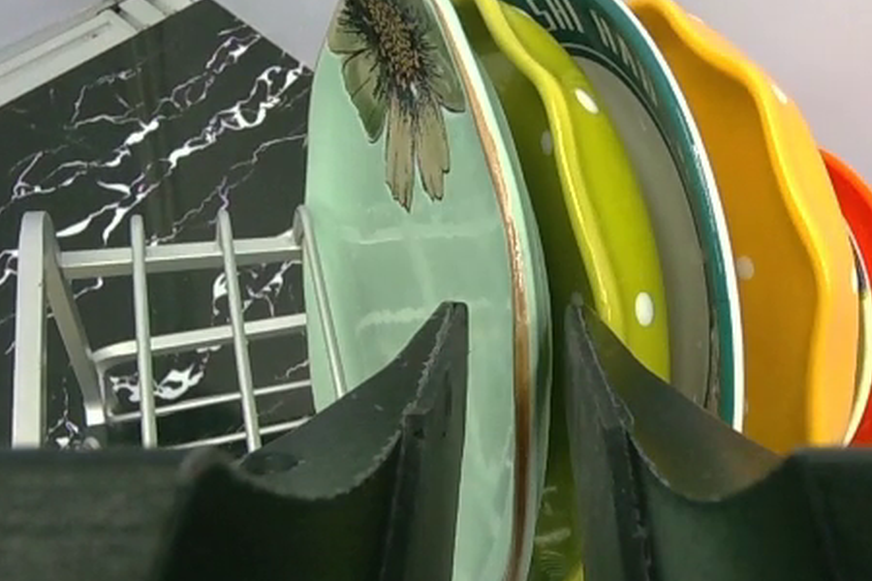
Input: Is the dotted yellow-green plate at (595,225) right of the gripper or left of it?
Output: right
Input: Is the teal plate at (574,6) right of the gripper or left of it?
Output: right
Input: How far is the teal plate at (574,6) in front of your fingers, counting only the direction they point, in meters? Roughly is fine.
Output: 0.10
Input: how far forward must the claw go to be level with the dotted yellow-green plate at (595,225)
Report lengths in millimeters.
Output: 19
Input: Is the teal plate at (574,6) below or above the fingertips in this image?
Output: above
